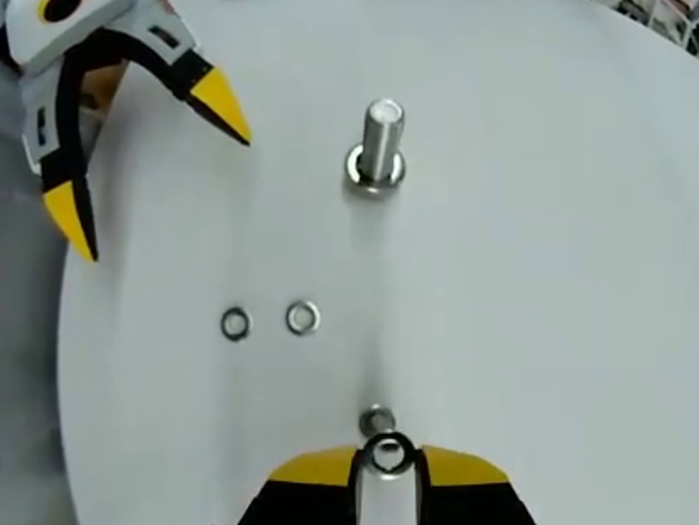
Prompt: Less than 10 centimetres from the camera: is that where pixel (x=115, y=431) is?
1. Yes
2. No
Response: 2. No

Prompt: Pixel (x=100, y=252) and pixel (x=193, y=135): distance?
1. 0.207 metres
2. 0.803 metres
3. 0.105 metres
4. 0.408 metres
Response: 3. 0.105 metres

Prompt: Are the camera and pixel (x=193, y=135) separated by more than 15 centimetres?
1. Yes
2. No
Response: 1. Yes

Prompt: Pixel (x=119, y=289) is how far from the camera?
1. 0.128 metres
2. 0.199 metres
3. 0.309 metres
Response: 2. 0.199 metres

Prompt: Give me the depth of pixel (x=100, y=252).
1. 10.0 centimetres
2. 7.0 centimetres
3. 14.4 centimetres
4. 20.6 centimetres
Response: 4. 20.6 centimetres

